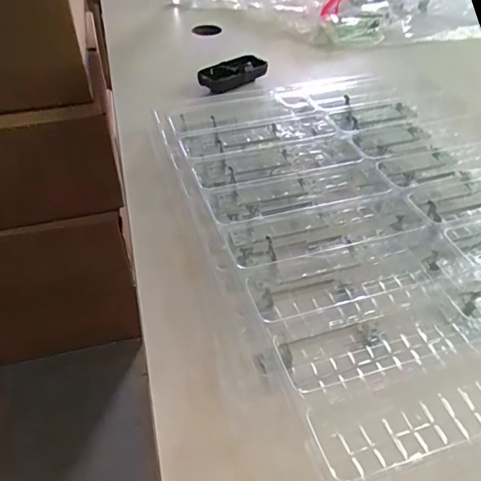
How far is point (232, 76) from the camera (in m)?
0.70
